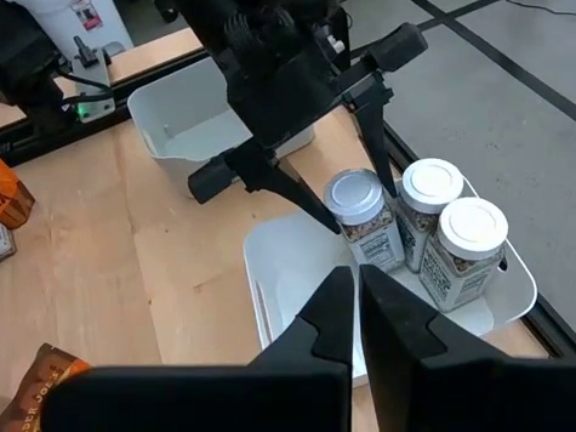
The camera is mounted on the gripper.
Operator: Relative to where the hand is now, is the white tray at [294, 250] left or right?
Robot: left
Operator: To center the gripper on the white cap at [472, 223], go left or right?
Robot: right
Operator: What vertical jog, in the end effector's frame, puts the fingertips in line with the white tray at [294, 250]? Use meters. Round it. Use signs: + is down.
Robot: 0.10
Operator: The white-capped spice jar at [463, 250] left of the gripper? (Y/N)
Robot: N
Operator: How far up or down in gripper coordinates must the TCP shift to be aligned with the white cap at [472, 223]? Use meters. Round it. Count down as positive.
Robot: 0.04
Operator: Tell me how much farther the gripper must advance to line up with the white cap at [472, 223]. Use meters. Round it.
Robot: 0.15
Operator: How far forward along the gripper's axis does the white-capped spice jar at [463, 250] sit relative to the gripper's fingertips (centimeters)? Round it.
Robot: 14
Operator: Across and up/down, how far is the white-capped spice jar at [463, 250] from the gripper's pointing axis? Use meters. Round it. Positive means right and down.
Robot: [0.09, 0.06]
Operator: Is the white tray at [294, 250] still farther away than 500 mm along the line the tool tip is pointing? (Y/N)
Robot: N
